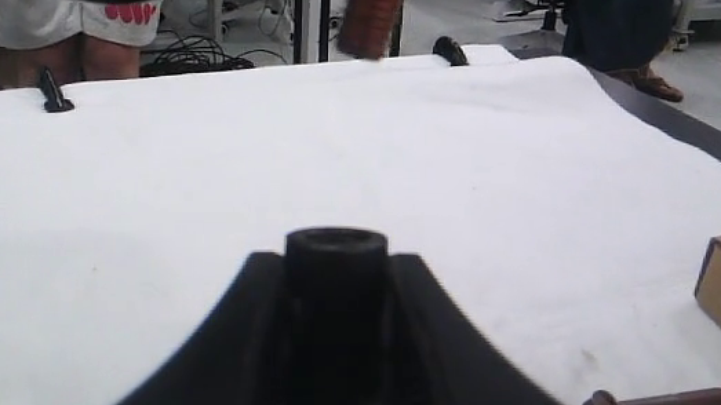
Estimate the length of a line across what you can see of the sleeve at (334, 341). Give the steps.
True size ≈ 1.6 cm
Edges: (286, 340), (386, 344)
Size in the image = sqrt((386 - 286)^2 + (344 - 340)^2) = 100 px
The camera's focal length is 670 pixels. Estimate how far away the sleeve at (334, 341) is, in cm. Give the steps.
Depth = focal length * true size / size in the image = 670 * 1.6 / 100 = 10.7 cm
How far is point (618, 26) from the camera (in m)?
2.452
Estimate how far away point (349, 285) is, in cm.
10.3
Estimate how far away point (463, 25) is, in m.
3.332
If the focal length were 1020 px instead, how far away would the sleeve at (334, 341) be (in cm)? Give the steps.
Depth = focal length * true size / size in the image = 1020 * 1.6 / 100 = 16.3 cm
